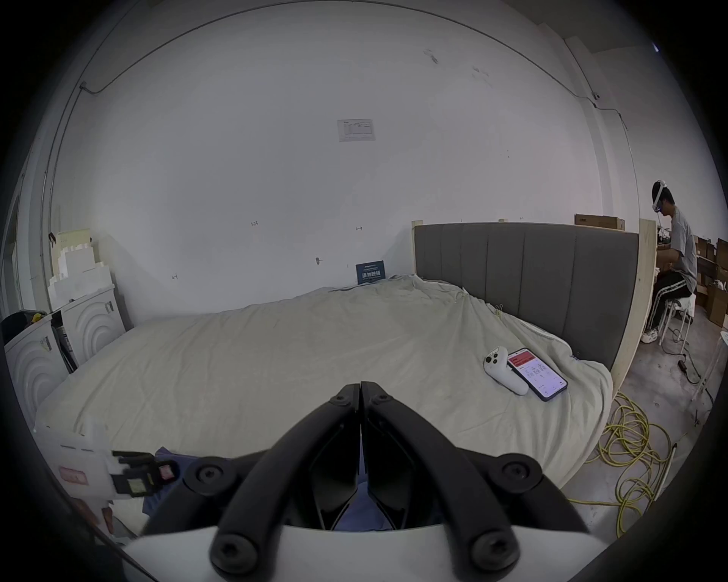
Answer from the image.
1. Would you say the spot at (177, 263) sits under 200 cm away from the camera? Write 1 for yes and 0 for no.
1
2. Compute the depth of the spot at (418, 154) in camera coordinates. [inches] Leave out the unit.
47.0
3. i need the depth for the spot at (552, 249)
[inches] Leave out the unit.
15.0
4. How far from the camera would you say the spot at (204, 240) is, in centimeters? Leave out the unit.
104.0
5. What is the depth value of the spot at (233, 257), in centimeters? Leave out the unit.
110.7
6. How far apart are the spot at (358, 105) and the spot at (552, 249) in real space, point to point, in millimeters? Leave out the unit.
1346
